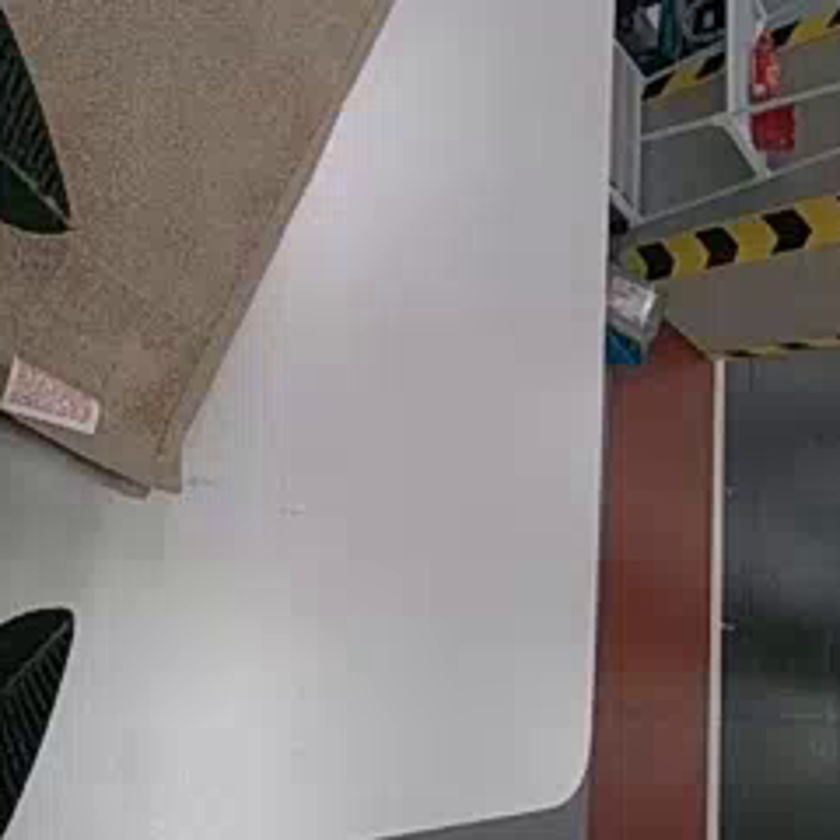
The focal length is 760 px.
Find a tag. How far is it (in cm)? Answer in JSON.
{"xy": [54, 397], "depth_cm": 22.8}
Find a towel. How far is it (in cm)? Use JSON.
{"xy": [162, 155], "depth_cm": 28.9}
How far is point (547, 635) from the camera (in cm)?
46.1
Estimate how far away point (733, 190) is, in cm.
216.8
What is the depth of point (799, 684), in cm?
333.4
